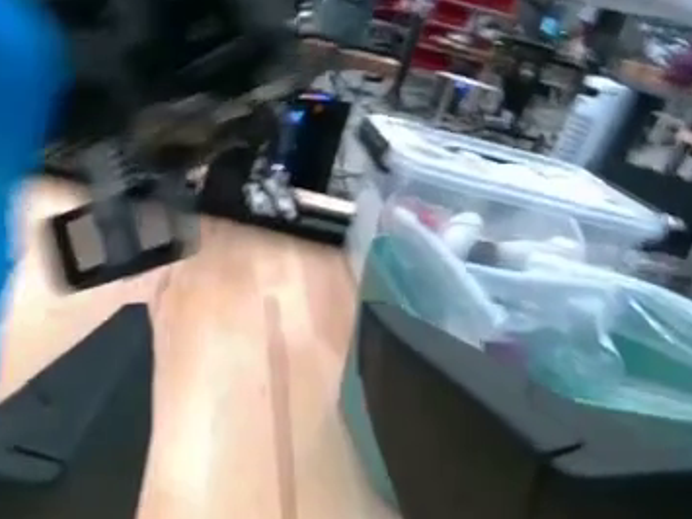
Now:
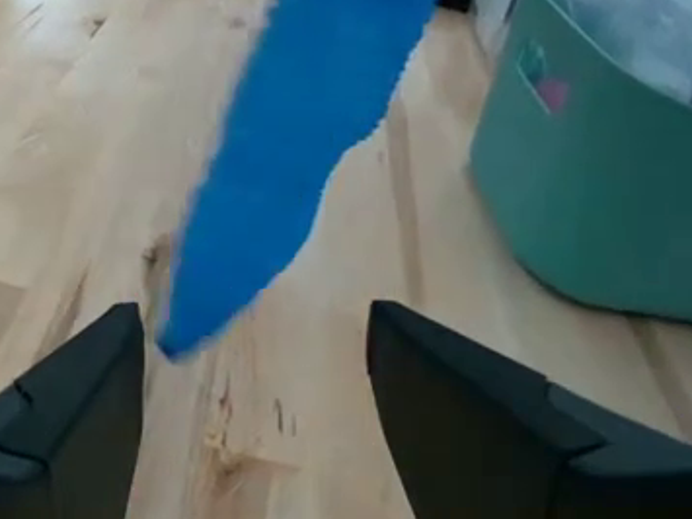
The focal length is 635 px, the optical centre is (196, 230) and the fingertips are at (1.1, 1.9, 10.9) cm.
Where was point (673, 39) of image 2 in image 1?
[468, 313]
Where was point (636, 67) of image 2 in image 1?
[448, 327]
